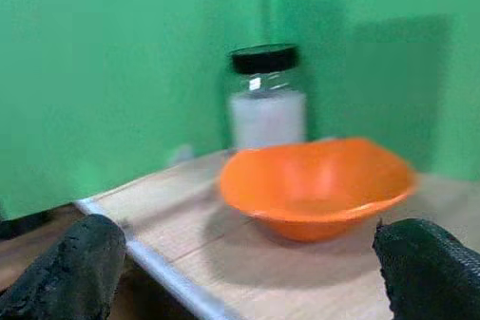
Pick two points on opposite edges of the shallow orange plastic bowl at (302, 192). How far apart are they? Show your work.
Physical span ≈ 17.8 cm
Opposite edges: (226, 201), (415, 180)
Apparent span = √((415 − 226)² + (201 − 180)²) = 190 px
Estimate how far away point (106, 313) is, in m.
0.086
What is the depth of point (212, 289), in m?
0.334
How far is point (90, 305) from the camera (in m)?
0.077
